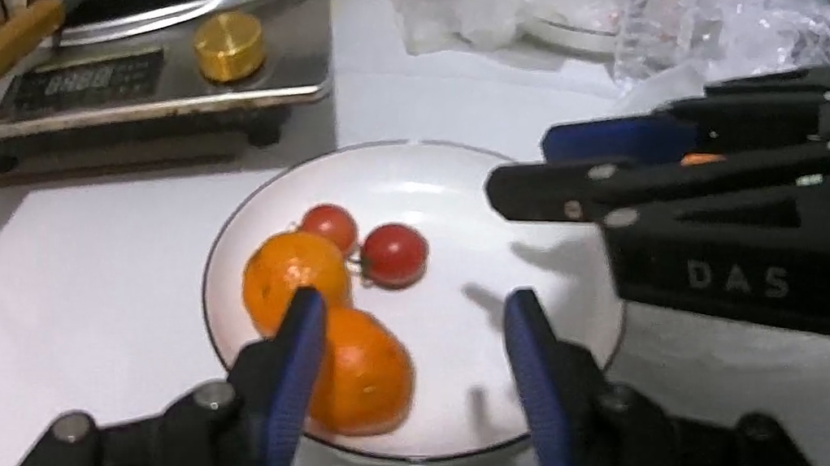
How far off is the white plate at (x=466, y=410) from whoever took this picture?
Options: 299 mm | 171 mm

171 mm

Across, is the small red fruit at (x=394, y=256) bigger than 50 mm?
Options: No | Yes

No

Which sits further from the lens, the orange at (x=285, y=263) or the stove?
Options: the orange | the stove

the stove

